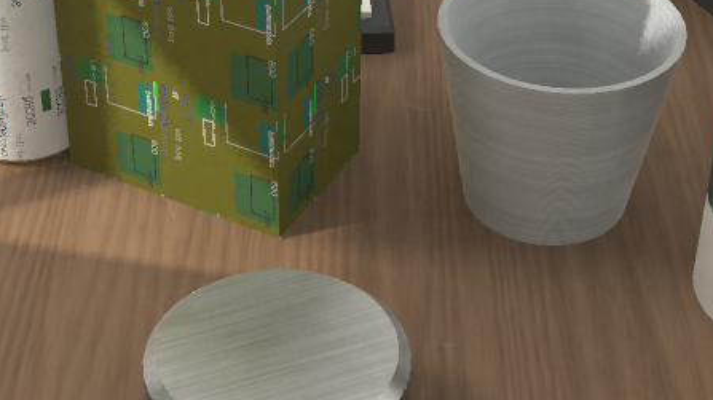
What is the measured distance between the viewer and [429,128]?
0.685 meters

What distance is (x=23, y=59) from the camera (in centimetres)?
62.8

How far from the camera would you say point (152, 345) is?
53.2 centimetres

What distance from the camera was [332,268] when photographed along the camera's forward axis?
61.4cm

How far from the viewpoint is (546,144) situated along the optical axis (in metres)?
0.587
